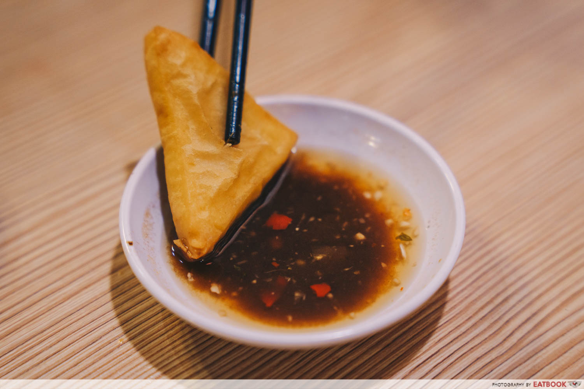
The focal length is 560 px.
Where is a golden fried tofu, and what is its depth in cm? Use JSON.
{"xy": [202, 142], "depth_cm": 15.5}
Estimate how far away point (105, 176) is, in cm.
18.4
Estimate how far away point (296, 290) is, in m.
0.150
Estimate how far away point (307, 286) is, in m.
0.151
